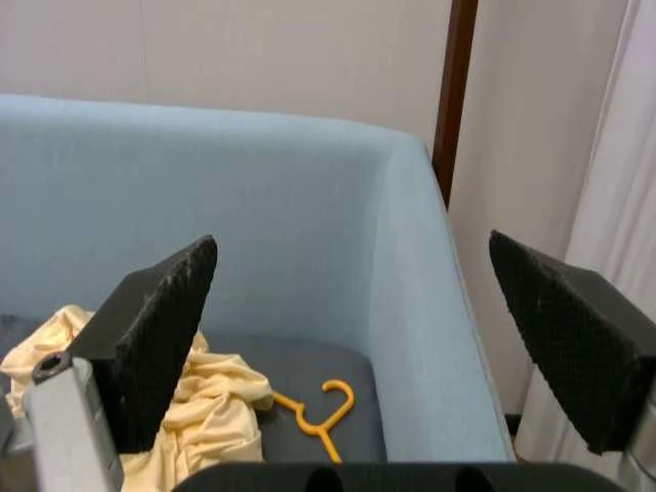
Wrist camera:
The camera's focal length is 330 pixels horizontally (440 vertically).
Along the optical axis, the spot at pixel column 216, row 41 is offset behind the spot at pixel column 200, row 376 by 30.3 cm.
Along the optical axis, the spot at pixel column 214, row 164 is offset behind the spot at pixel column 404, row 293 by 20.7 cm.
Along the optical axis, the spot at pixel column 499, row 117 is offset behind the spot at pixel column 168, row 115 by 12.2 cm.
